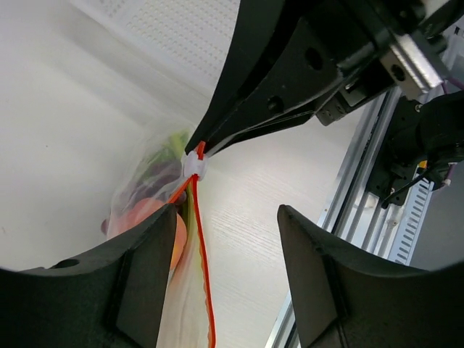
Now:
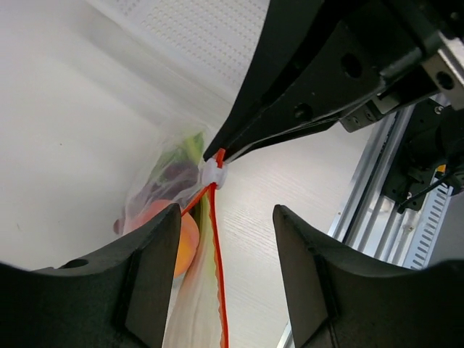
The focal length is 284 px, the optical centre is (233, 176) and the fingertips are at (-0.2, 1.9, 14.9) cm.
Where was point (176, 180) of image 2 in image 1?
[160, 175]
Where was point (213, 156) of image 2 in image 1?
[194, 149]
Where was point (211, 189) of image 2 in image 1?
[193, 181]
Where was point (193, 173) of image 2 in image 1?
[176, 168]
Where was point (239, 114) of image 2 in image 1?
[217, 108]
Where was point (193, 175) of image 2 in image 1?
[177, 170]
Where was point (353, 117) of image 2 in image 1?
[326, 110]
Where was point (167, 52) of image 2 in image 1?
[153, 53]
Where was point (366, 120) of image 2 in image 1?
[337, 113]
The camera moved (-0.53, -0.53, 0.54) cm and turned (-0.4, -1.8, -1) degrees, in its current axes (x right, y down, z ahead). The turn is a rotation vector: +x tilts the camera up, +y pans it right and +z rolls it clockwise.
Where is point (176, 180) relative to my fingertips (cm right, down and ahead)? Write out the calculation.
Same point in image 1: (160, 175)
Lens distortion: small
Corrected for the turn = (160, 175) rotated by (0.4, 1.8, 1) degrees = (169, 172)
Parallax in y = 172 - 180 = -8 px, too small to triangulate
Depth by eye ≈ 38.4 cm
Right of the camera = (x - centre x) · depth / focal length = (176 - 233) · 38.4 / 284 = -7.7 cm
Down from the camera = (y - centre y) · depth / focal length = (180 - 176) · 38.4 / 284 = 0.5 cm
From the fingertips = (right, down, depth) - fingertips = (-7.7, 0.5, 38.4) - (-0.2, 1.9, 14.9) = (-7.5, -1.4, 23.5) cm
Would the fingertips close on that exact spot? no
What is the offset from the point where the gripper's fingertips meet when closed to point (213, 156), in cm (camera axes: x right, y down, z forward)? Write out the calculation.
Same point in image 1: (194, 149)
Lens distortion: small
Corrected for the turn = (194, 149) rotated by (0.4, 1.8, 1) degrees = (204, 147)
Parallax in x = 204 - 213 = -9 px, too small to triangulate
Depth by eye ≈ 16.0 cm
Right of the camera = (x - centre x) · depth / focal length = (213 - 233) · 16.0 / 284 = -1.1 cm
Down from the camera = (y - centre y) · depth / focal length = (156 - 176) · 16.0 / 284 = -1.1 cm
From the fingertips = (right, down, depth) - fingertips = (-1.1, -1.1, 16.0) - (-0.2, 1.9, 14.9) = (-0.9, -3.0, 1.1) cm
Would the fingertips close on that exact spot? no
